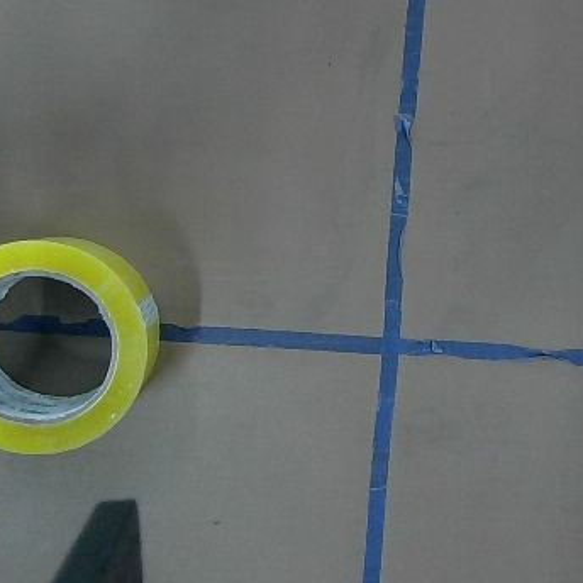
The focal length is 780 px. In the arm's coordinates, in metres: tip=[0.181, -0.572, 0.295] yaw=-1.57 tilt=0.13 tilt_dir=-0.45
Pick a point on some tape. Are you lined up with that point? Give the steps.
Tape: pixel (0, 412)
Where the gripper would land: (309, 345)
Offset right in the picture: about -0.160 m
Offset up in the picture: about -0.026 m
Picture right, in the arm's axes = (cos(yaw), sin(yaw)) = (cos(-1.57), sin(-1.57)) = (0.001, -1.000)
Picture up, in the arm's axes = (-sin(yaw), cos(yaw)) = (1.000, 0.001)
Move = offset right * picture right + offset up * picture up = -0.160 * (0.001, -1.000) + (-0.026) * (1.000, 0.001) = (-0.026, 0.160) m
New position = tip + move = (0.181, -0.572) + (-0.026, 0.160) = (0.155, -0.412) m
Distance to move = sqrt((-0.026)^2 + 0.160^2) = 0.162 m
Lined up (within 0.02 m)? 0.162 >= 0.02, so no
